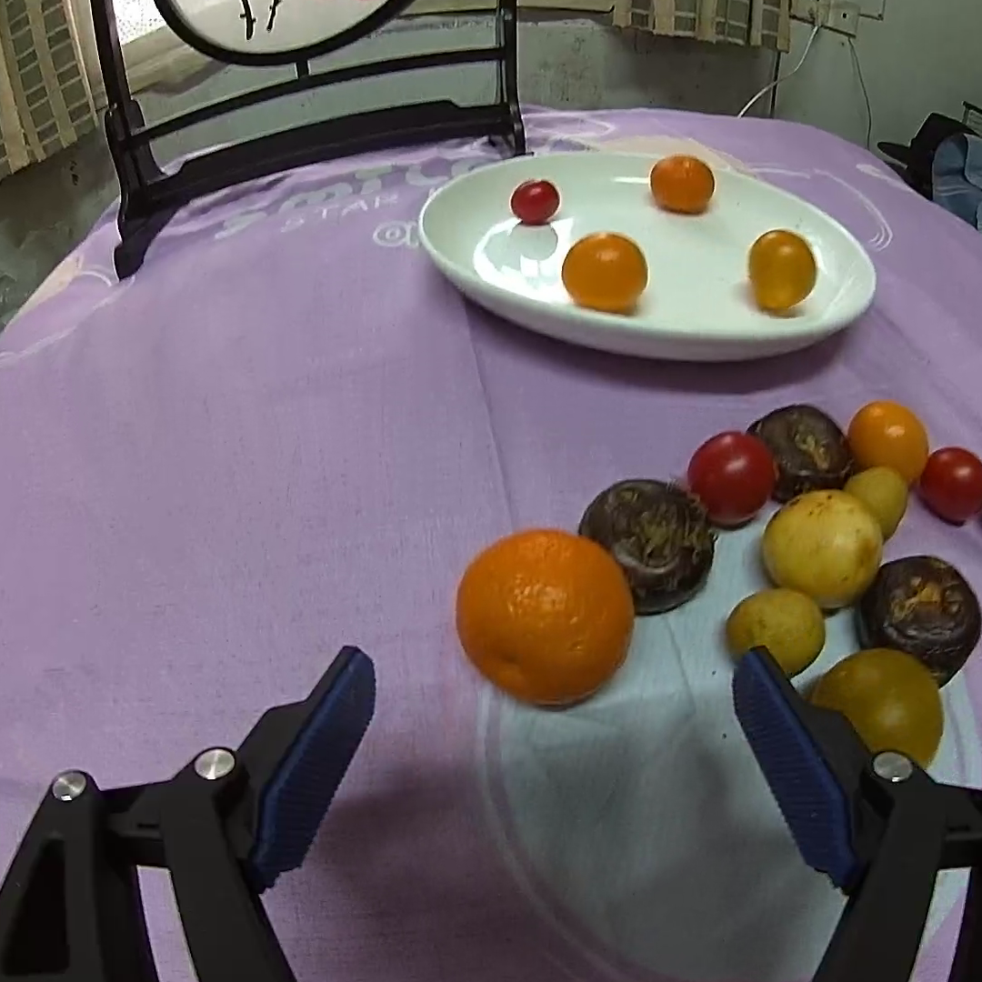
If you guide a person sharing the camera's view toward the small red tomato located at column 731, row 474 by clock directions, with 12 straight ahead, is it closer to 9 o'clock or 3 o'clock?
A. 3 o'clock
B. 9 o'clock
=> A. 3 o'clock
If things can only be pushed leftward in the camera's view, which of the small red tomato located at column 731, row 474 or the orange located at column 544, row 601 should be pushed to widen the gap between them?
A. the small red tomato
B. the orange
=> B. the orange
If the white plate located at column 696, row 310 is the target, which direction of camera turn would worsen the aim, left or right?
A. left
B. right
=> A. left
